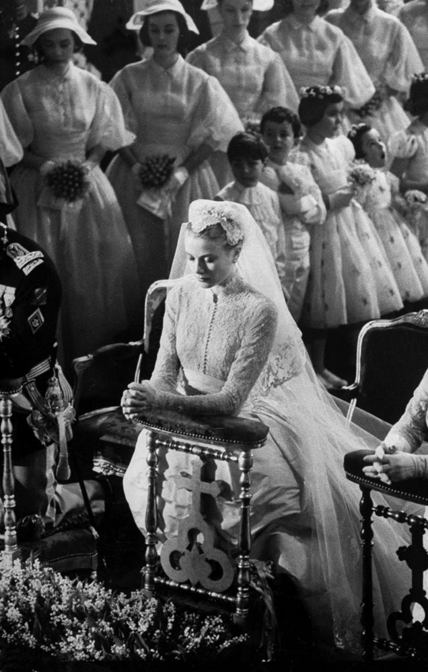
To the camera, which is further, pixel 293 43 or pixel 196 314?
pixel 293 43

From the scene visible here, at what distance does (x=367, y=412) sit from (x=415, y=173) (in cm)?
127

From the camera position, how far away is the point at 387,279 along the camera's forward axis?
4832 millimetres

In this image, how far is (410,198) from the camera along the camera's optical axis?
478cm

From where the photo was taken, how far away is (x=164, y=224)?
485 cm

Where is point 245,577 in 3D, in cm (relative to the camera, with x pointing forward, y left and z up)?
(351, -12, -92)

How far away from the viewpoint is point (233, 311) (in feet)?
12.5

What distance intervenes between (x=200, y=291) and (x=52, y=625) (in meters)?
1.48

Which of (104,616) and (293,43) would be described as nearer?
(104,616)

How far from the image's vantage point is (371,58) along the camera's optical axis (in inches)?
186

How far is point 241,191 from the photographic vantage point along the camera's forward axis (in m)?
4.79

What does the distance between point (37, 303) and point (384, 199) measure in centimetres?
186

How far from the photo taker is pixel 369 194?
4805mm

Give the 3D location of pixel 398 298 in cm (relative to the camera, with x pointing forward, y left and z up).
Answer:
(481, -96, 19)

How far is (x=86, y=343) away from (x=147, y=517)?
148cm

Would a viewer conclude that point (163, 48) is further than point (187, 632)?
Yes

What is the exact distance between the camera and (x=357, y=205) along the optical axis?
15.8 feet

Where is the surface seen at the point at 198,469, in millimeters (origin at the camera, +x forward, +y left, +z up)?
(3664, 63, -530)

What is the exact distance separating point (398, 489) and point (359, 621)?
2.59ft

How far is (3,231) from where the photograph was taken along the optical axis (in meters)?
4.58

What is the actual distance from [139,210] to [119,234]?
164mm
